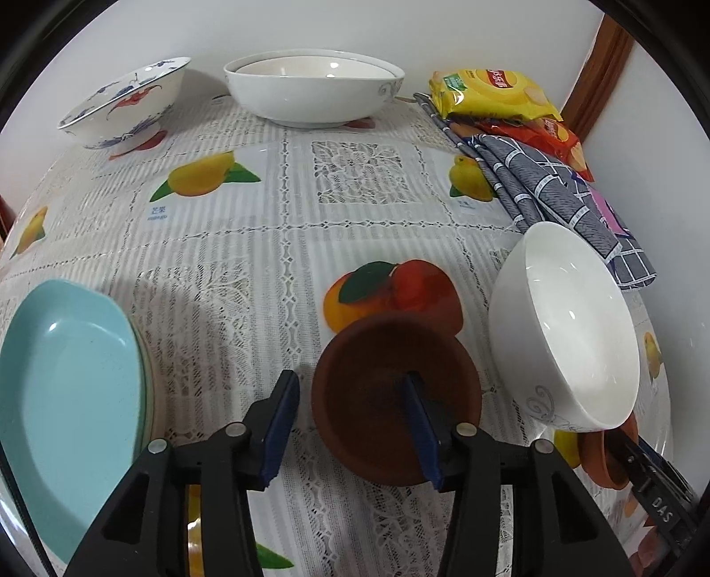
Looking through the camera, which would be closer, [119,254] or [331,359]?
[331,359]

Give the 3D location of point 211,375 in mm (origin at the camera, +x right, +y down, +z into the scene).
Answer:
(-68, 32, 118)

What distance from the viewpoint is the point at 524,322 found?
95 millimetres

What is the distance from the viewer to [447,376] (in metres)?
0.113

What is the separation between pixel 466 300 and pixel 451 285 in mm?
13

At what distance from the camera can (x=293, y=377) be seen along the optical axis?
0.109 m

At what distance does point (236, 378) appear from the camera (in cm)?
12.0

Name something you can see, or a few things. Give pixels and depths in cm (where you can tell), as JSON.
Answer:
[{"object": "plain white bowl", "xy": [573, 324], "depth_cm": 14.6}, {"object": "blue-and-red patterned bowl", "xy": [129, 102]}, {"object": "light blue plate", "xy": [67, 391]}, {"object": "brown clay saucer", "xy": [382, 355], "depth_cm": 11.9}, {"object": "large white dish", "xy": [311, 91], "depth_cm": 17.0}, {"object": "fruit-print lace tablecloth", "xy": [355, 213]}]

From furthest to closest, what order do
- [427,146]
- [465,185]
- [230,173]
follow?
[427,146], [465,185], [230,173]

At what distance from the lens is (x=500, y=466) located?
0.188 ft

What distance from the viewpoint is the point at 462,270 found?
0.172 metres

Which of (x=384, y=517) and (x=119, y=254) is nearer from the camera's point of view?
(x=384, y=517)

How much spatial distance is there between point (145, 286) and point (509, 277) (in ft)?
0.654

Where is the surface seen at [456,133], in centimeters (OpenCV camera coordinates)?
(13.3, -21.9, 27.1)

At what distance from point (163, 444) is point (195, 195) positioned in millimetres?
172

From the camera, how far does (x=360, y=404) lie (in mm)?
113

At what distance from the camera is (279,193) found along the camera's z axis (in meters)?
0.178

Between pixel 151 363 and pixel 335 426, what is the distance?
7.8 centimetres
